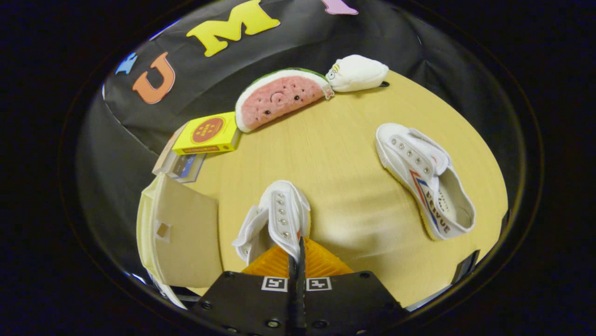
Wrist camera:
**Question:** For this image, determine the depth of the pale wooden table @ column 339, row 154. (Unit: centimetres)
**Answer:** about 29.1 centimetres

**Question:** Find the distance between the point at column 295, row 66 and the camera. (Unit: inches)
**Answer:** about 18.6 inches

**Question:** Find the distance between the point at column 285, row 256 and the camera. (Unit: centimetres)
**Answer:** about 10.5 centimetres

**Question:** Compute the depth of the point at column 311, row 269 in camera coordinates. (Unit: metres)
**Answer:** about 0.085 metres

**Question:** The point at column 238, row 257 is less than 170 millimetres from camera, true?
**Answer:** no

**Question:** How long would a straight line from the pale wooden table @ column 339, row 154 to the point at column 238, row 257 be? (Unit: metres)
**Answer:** about 0.314 metres

